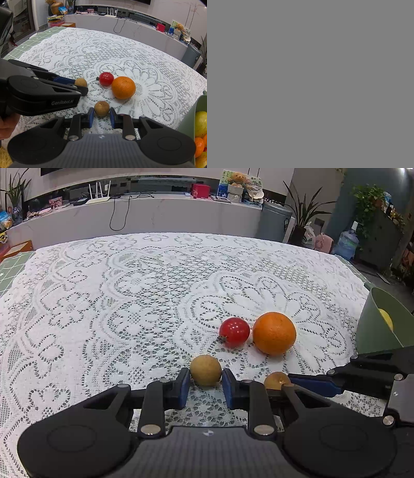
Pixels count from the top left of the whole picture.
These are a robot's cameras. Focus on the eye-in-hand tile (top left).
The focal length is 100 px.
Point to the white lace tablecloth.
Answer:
(90, 51)

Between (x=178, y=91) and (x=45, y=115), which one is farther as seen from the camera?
(x=178, y=91)

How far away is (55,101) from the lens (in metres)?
0.080

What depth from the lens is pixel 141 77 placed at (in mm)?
242

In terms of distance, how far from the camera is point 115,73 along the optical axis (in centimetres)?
24.4

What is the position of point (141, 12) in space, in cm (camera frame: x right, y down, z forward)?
(67.8, -129.5, 119.5)

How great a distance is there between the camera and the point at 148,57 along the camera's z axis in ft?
1.036

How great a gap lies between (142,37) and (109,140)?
164.8 cm

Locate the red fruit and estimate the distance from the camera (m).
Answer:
[106, 78], 0.199 m

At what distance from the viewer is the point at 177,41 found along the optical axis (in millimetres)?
1050

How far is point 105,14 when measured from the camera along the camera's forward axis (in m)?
1.404

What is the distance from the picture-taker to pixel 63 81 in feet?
0.563

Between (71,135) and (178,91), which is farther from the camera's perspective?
(178,91)

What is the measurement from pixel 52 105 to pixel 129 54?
0.985 ft

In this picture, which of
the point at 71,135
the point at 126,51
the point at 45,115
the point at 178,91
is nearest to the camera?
the point at 71,135

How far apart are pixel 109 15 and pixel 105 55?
1.609 metres

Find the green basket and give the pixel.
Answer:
[187,116]

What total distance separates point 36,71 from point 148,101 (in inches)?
8.77

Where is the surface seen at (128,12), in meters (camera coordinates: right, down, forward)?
(0.468, -1.344, 1.321)

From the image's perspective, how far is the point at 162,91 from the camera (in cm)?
21.7

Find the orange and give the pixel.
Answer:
(123, 87)
